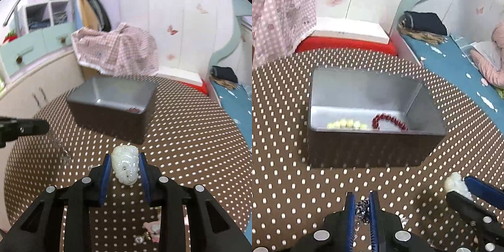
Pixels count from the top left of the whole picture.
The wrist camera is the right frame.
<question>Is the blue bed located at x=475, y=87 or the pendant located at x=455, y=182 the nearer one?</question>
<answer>pendant</answer>
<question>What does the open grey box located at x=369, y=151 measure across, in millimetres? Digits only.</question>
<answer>120</answer>
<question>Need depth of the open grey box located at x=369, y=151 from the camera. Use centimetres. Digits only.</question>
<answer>21</answer>
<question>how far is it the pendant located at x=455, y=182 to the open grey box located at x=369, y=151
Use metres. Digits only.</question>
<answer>0.10</answer>
